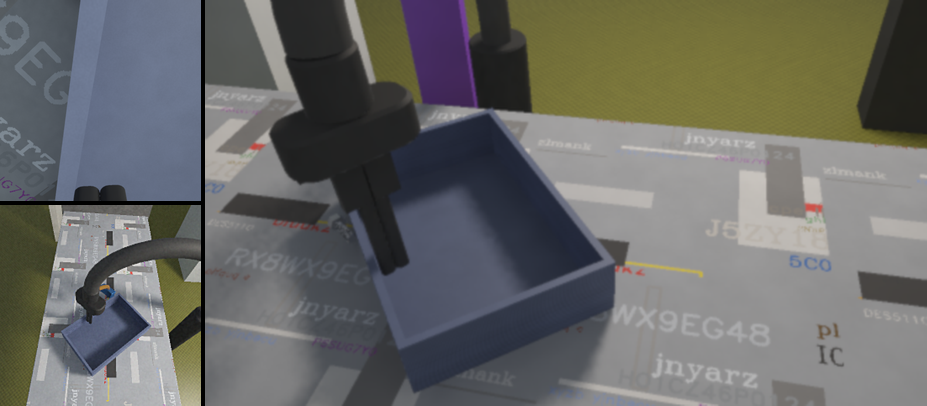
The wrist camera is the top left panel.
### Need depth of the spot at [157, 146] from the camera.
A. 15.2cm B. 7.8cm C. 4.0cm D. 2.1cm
A

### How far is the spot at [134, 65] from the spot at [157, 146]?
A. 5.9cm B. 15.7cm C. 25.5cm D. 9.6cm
A

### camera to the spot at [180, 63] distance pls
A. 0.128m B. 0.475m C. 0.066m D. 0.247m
A

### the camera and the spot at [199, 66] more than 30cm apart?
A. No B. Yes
A

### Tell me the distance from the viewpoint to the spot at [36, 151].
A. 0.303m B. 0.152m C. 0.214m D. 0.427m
B

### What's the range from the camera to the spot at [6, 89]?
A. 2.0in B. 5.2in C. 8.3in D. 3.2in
B

